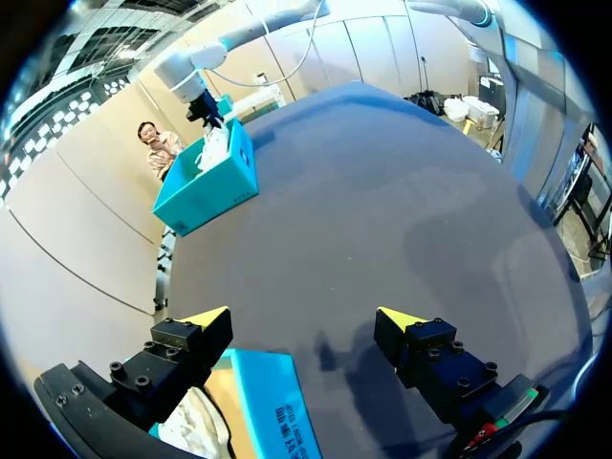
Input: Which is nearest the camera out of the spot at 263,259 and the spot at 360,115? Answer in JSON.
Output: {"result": "spot at 263,259"}
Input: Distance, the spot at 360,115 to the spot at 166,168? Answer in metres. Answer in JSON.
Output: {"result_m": 1.845}
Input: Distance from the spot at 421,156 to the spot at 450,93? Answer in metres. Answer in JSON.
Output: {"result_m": 2.699}
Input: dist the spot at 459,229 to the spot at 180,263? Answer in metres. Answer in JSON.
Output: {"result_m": 0.689}
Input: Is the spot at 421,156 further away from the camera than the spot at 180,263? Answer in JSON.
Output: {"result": false}
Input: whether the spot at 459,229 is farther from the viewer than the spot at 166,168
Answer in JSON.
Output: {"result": false}
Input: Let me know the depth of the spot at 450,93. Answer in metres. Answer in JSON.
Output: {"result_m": 1.662}
